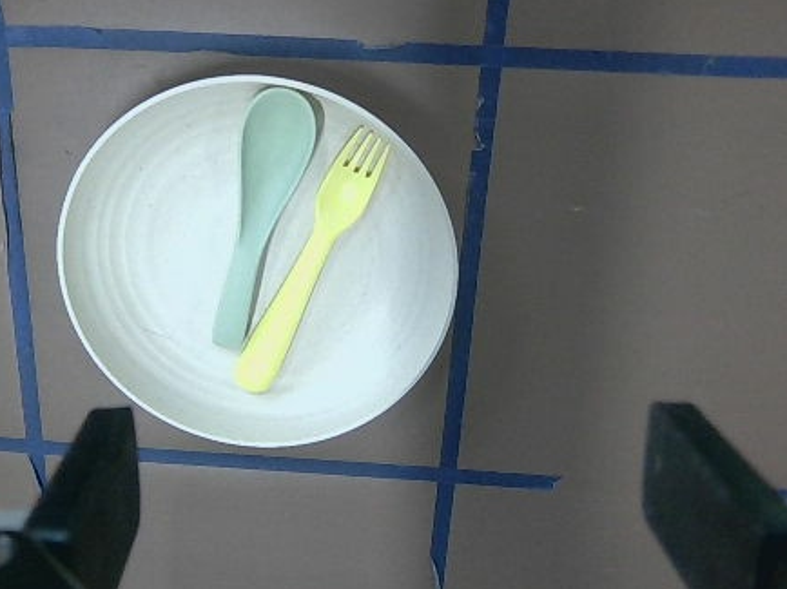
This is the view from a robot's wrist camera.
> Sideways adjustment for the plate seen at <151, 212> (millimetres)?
About 108 mm to the left.
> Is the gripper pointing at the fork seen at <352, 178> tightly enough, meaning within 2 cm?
yes
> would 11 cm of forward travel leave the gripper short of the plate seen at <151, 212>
yes
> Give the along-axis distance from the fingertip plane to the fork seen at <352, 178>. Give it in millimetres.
About 257 mm along the axis.
